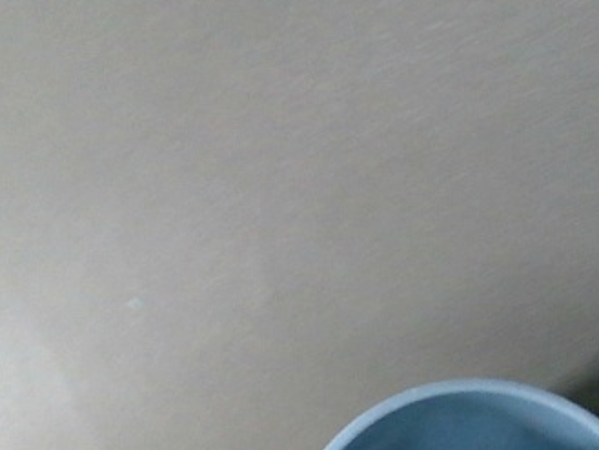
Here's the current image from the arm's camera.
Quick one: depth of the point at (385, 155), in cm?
20.2
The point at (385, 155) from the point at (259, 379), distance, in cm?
12.4
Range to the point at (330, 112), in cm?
21.2
